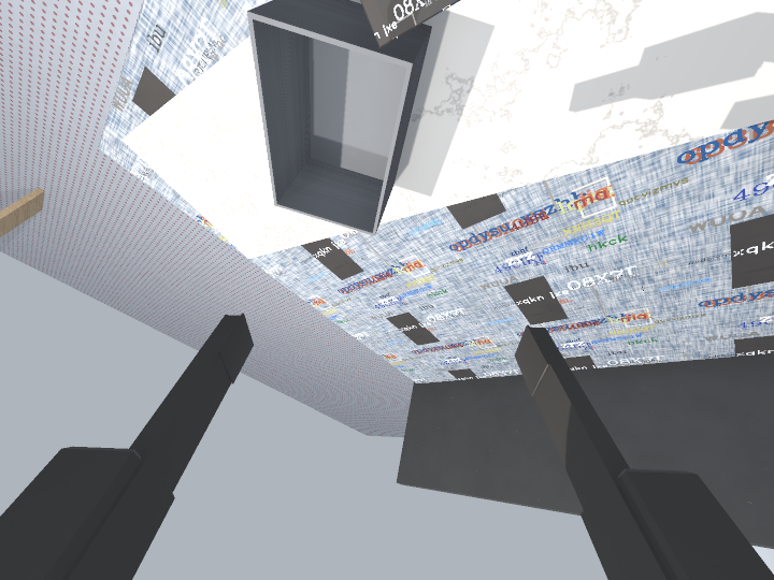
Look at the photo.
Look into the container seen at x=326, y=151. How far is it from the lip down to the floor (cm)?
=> approx. 9 cm
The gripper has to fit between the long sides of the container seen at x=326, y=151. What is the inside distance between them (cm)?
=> approx. 10 cm
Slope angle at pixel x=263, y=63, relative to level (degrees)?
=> approx. 89°
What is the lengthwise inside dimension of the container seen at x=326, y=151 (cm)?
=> approx. 14 cm
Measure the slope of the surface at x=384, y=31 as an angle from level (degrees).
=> approx. 0°
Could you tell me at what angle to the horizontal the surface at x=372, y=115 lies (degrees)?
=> approx. 0°
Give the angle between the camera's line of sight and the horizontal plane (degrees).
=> approx. 37°
